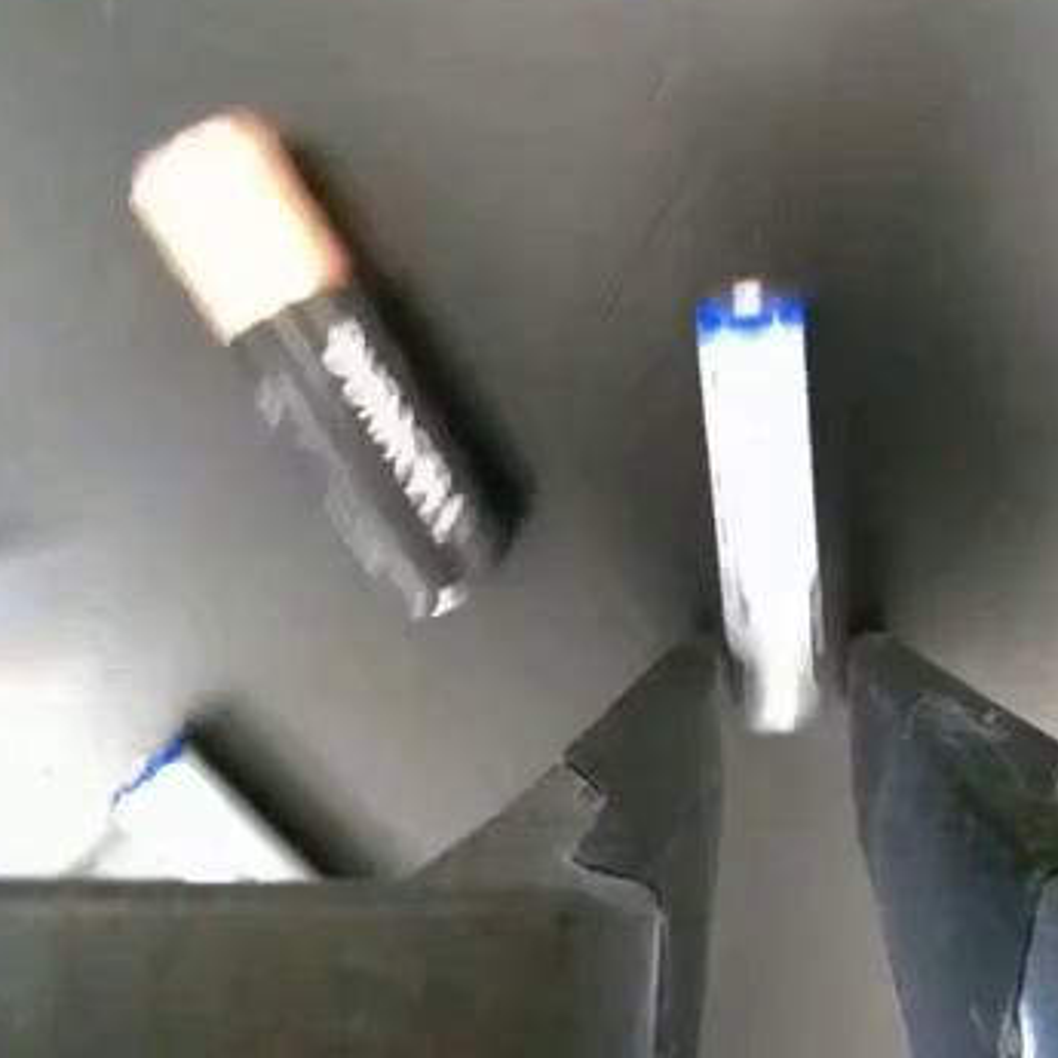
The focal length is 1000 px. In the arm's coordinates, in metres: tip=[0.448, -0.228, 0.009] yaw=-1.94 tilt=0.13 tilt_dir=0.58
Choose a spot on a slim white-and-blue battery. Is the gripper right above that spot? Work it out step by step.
Slim white-and-blue battery: pixel (755, 492)
Where the gripper would land: (776, 679)
Error right in the picture ~ -0.003 m
Error up in the picture ~ 0.022 m
Picture right, in the arm's axes = (cos(yaw), sin(yaw)) = (cos(-1.94), sin(-1.94)) = (-0.361, -0.933)
Picture up, in the arm's axes = (-sin(yaw), cos(yaw)) = (0.933, -0.361)
Move = error right * picture right + error up * picture up = -0.003 * (-0.361, -0.933) + 0.022 * (0.933, -0.361) = (0.022, -0.005) m
Target = tip + move = (0.448, -0.228) + (0.022, -0.005) = (0.470, -0.233) m
Distance to move = sqrt(0.022**2 + (-0.005)**2) = 0.023 m
Lined up (within 0.02 m)? 0.023 >= 0.02, so no
